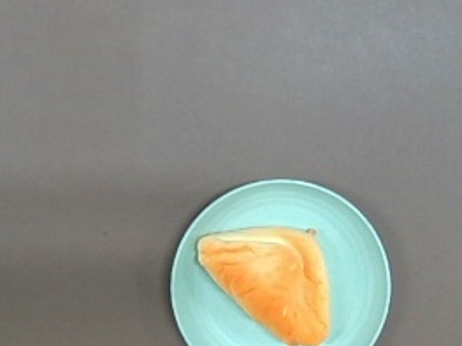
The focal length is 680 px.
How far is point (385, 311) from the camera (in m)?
0.620
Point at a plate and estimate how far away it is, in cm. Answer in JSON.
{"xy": [220, 332], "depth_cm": 62.8}
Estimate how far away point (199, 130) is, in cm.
62.8
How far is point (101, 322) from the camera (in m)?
0.636
